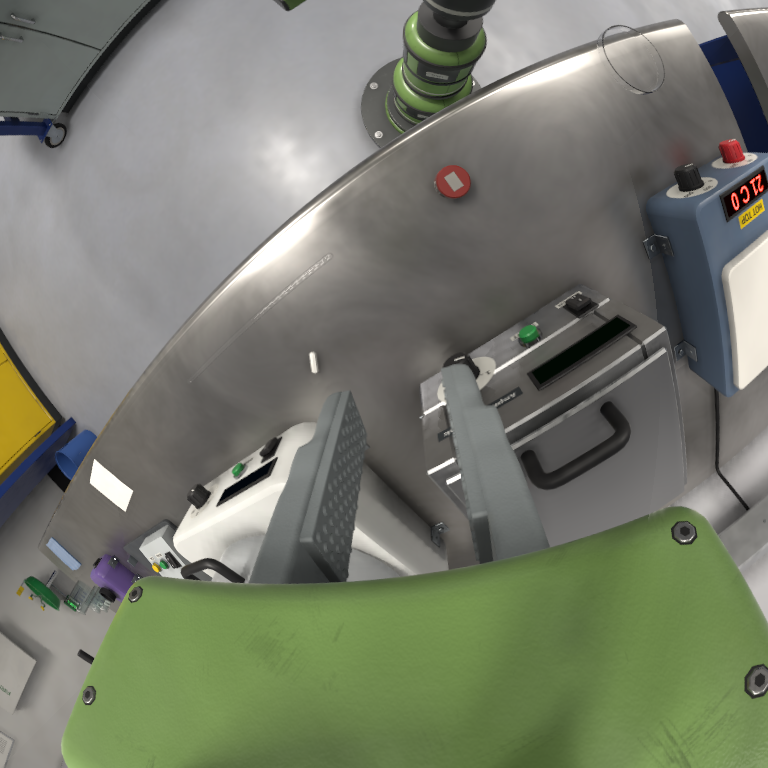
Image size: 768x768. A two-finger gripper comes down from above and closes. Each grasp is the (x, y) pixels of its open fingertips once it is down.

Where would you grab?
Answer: [[435, 160], [465, 206]]

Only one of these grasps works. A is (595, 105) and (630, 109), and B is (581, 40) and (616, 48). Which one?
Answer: B

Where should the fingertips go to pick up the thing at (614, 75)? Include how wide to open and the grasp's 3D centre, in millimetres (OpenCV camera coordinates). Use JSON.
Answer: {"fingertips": [[613, 92], [615, 62]], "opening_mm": 43, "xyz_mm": [247, -328, 213]}

